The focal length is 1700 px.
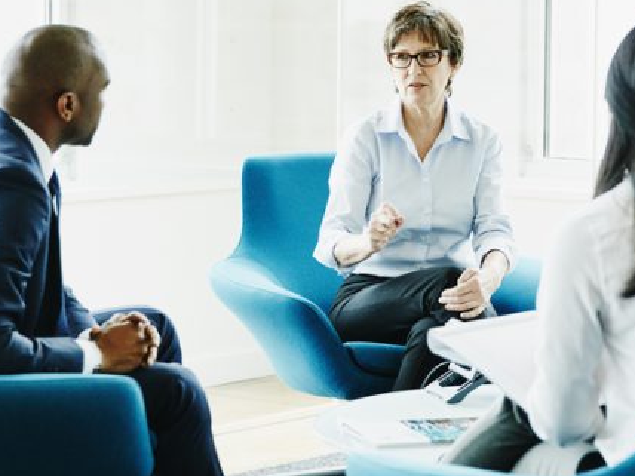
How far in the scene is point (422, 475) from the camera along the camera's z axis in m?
2.43

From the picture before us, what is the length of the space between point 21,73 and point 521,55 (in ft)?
10.2

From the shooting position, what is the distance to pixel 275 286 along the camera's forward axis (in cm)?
420

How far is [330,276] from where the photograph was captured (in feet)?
15.1

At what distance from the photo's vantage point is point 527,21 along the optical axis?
602cm

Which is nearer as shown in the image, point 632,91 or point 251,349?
point 632,91

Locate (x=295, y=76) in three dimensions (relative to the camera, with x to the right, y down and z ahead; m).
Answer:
(-0.08, -0.57, 5.99)

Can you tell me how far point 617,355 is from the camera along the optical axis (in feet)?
7.85

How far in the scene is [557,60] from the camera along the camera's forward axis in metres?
6.03

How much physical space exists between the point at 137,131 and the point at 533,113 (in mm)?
1447

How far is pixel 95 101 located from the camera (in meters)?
3.31

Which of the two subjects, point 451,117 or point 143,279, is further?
point 143,279

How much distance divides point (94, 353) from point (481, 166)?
1539mm

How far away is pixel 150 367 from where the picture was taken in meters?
3.25

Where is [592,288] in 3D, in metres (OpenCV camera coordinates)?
(0.38, 0.07, 2.35)

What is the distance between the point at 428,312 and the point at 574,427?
169 cm

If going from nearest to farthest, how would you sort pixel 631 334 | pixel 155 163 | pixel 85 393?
pixel 631 334 → pixel 85 393 → pixel 155 163

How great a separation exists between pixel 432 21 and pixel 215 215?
1.85 meters

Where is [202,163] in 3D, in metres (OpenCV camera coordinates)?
(-0.39, -0.25, 5.86)

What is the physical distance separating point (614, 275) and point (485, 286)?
180 cm

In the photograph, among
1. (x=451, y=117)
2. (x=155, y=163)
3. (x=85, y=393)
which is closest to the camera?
(x=85, y=393)

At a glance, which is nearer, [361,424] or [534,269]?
[361,424]

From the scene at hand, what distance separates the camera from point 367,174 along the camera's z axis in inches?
172
